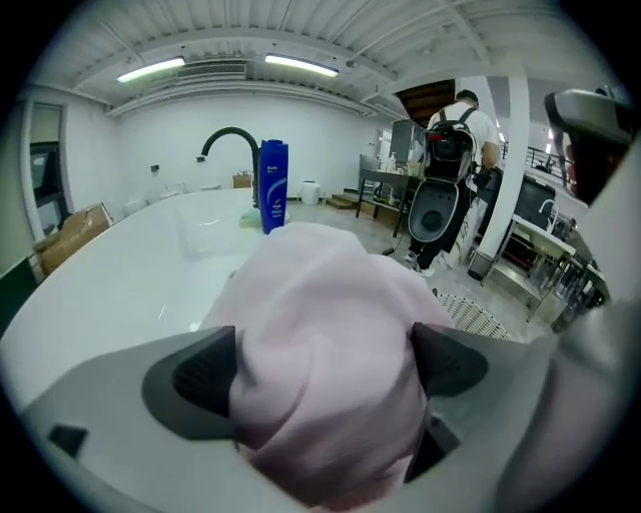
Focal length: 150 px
**Question:** Which is further into the scene, the surface at [254, 127] or the surface at [448, 282]?
**Answer:** The surface at [254, 127] is further.

**Question:** Which is further into the scene, the surface at [255, 129] or the surface at [260, 188]?
**Answer:** The surface at [255, 129] is further.

**Question:** Which is further into the scene, the surface at [311, 210] or the surface at [220, 210]?
**Answer:** The surface at [311, 210] is further.

**Question:** Is the surface at [403, 164] in excess of 4 feet from the lens? (Y/N)
**Answer:** Y

**Question:** Now find how far the surface at [260, 188] is from the surface at [311, 210]. (Unit: feet)
**Answer:** Approximately 9.1 feet.

**Question:** Report the point-to-point distance between the surface at [403, 164] and the surface at [254, 127]. (Unit: feet)
**Answer:** 10.1 feet

**Question:** Checking: how far is the surface at [255, 129] from the surface at [448, 282]? (Unit: feet)
**Answer:** The distance is about 13.6 feet.

